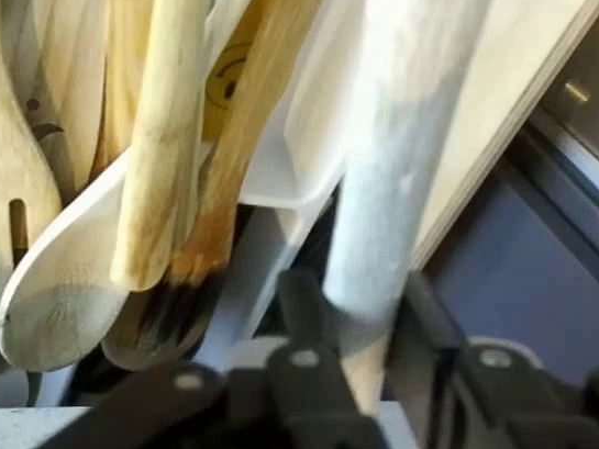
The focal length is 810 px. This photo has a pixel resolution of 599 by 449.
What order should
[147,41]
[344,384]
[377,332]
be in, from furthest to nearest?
[147,41] > [377,332] > [344,384]

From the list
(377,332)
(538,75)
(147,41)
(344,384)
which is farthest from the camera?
(538,75)

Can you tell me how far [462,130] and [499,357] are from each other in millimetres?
250

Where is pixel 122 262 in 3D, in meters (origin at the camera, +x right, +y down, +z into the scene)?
(-0.074, 0.016, 0.328)

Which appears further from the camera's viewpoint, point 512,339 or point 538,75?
point 512,339

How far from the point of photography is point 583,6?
32.8 cm

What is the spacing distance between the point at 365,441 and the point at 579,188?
1.069 feet

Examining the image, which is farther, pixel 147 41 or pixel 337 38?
pixel 337 38

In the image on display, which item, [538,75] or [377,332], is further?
[538,75]

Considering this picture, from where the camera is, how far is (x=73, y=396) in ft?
1.505

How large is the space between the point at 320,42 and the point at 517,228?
12.6cm

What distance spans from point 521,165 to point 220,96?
158 millimetres

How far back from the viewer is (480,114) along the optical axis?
0.362m

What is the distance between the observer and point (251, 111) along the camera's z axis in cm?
35.8

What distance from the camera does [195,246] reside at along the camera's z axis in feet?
1.226

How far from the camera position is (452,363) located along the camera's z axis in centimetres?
13.6

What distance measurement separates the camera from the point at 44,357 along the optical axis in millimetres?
344

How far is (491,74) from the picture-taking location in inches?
14.06

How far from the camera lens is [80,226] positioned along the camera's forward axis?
31.8 cm

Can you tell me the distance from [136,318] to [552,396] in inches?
10.81

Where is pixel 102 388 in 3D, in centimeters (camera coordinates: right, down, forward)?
(-11.8, 9.8, 47.2)

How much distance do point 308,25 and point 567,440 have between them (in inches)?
11.01

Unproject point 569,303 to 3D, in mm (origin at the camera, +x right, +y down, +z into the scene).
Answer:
(116, 35, 369)
